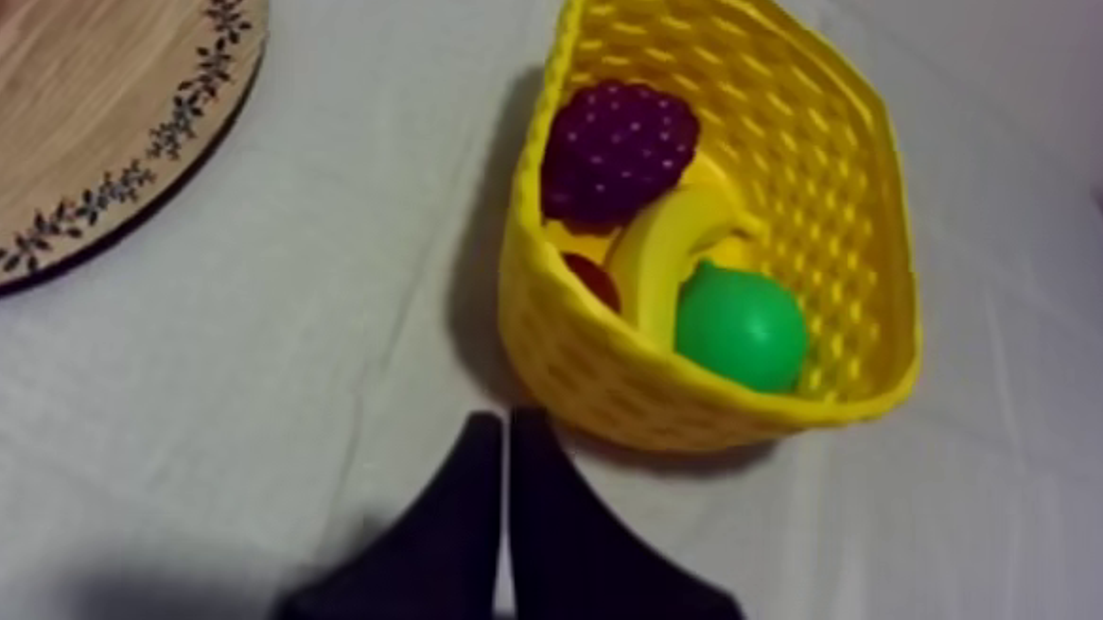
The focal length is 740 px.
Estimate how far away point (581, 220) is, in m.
0.347
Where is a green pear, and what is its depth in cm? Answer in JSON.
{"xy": [742, 326], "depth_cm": 30.3}
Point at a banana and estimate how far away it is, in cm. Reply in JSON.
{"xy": [682, 244], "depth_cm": 33.7}
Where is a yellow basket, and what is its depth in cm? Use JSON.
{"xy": [833, 137], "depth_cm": 36.6}
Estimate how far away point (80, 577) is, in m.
0.212
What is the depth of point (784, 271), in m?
0.370
